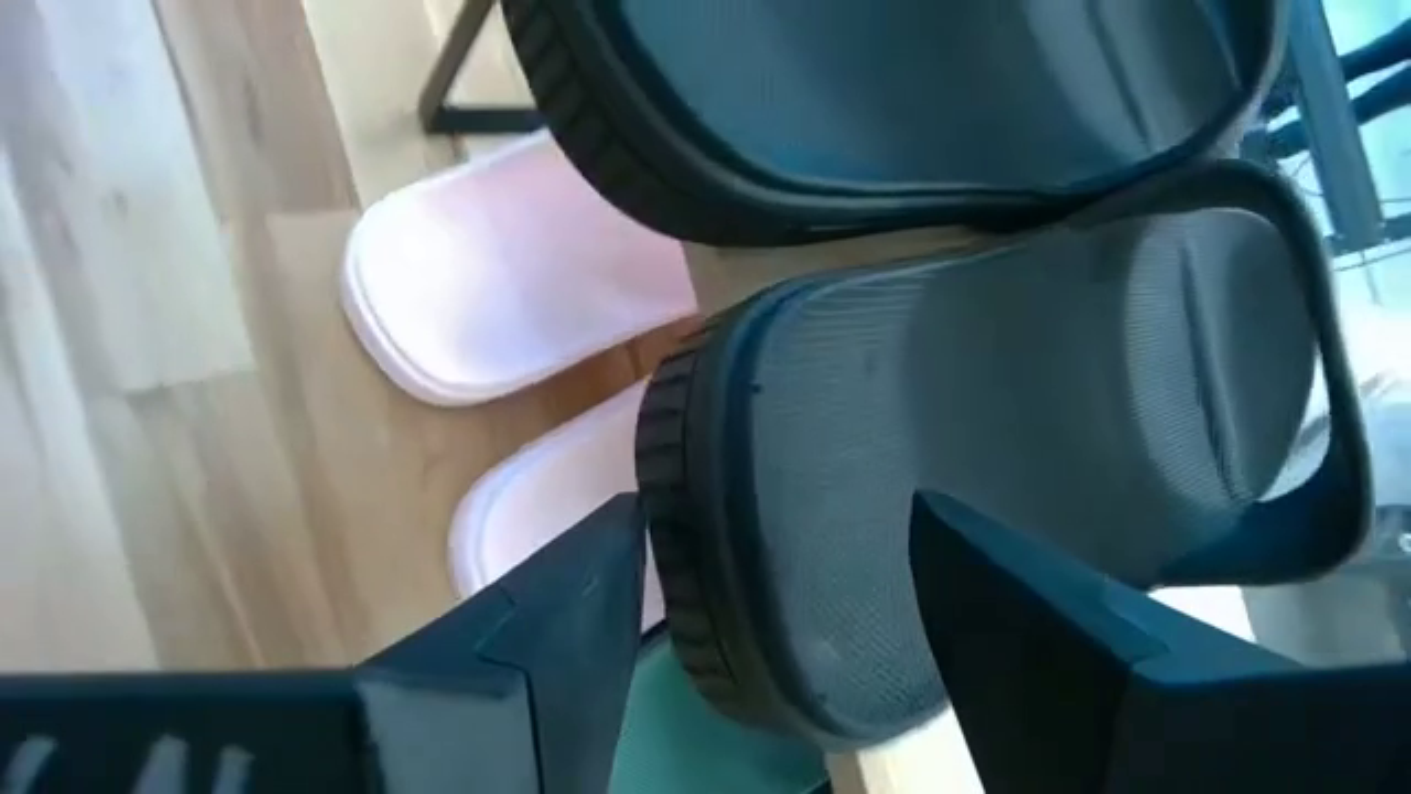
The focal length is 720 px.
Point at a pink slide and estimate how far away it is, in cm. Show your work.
Pixel: (508, 276)
Edge pixels: (466, 167), (552, 372)
Size in pixels = sqrt((552 - 466)^2 + (372 - 167)^2) = 222 px
Actual size ≈ 7.9 cm
Distance = focal length * actual size / size in pixels = 720 * 7.9 / 222 = 25.6 cm
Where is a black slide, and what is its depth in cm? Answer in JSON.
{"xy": [777, 122], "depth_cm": 12.6}
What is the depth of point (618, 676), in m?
0.086
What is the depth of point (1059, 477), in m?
0.165
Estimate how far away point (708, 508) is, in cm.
11.0
